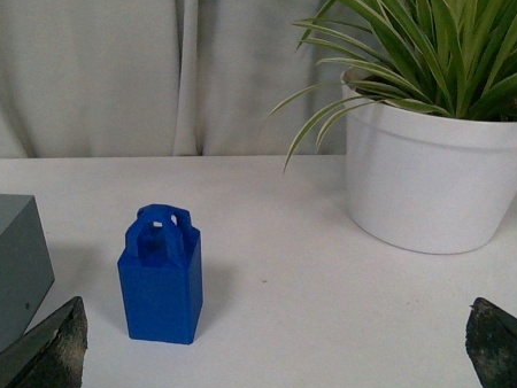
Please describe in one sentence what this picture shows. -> The picture shows a blue, box-shaped object with loops on top, a plant in a white pot and part of a grey block on a white surface, with a pale curtain behind them and dark gripper fingers at the lower edges.
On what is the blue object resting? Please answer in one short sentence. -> The blue object is resting on a white surface.
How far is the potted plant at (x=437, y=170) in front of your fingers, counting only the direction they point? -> 24.9 cm.
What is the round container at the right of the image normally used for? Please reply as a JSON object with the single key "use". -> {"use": "holding soil and a growing plant"}
